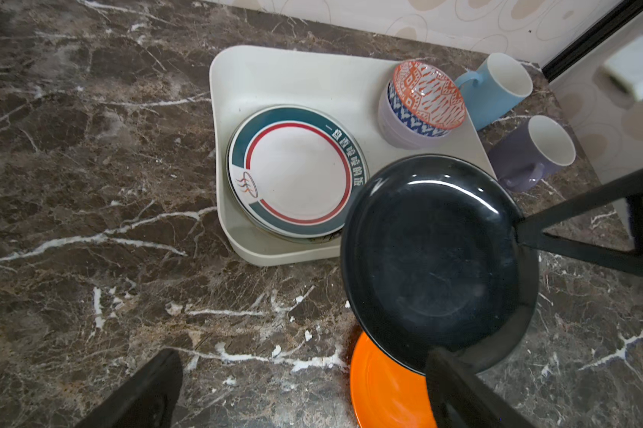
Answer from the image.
1. Give the depth of the orange plate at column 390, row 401 relative to the camera.
[A] 15.0 cm
[B] 29.1 cm
B
2. The orange plate on the left side of the tool?
[A] No
[B] Yes
A
3. What vertical correction in the tool frame aligns the tool tip with the orange plate?
[A] up by 21.5 cm
[B] down by 21.5 cm
B
